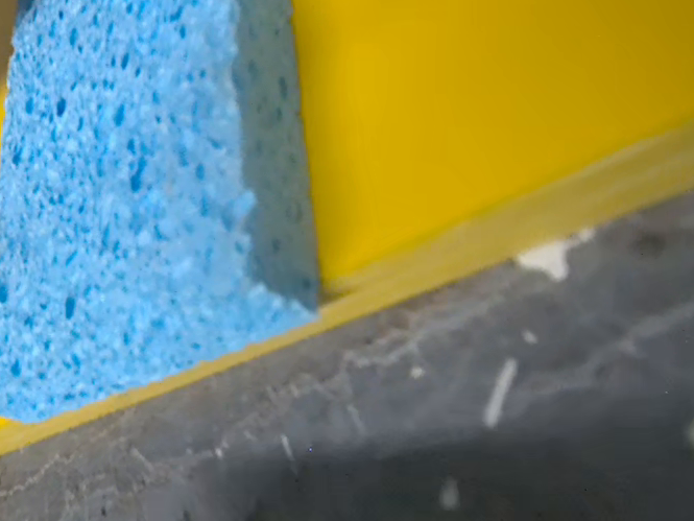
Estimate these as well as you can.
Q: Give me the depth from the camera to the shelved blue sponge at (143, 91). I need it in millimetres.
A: Approximately 116 mm.
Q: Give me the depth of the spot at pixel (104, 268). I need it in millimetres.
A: Approximately 110 mm.
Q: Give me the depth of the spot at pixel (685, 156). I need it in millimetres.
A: Approximately 88 mm.
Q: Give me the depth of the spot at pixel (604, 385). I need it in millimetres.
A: Approximately 91 mm.
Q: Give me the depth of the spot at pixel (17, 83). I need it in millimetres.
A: Approximately 150 mm.
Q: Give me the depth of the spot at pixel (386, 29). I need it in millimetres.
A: Approximately 108 mm.
